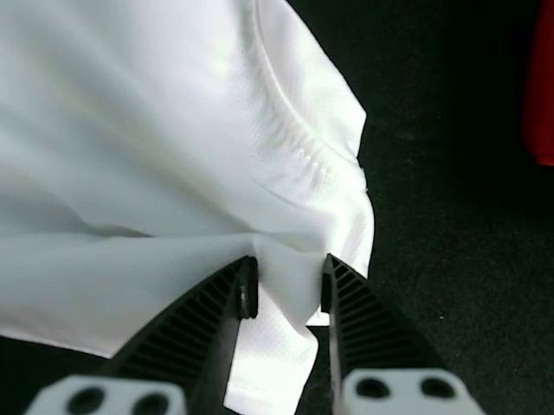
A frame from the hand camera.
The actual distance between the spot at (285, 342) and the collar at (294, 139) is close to 0.073 metres.
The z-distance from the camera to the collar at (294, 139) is 0.140 metres.
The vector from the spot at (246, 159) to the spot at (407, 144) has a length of 0.061 metres.
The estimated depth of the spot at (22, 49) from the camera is 0.139 metres.
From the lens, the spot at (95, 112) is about 0.141 metres away.
